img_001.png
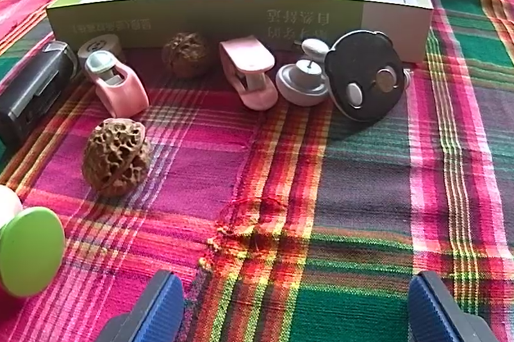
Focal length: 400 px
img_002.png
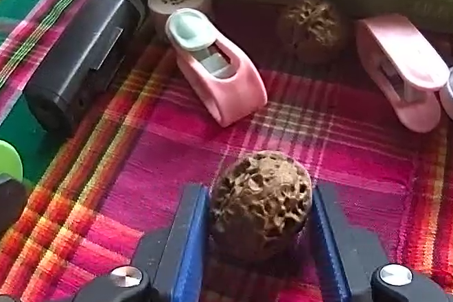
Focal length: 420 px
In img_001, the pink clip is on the left.
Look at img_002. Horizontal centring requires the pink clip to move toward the left.
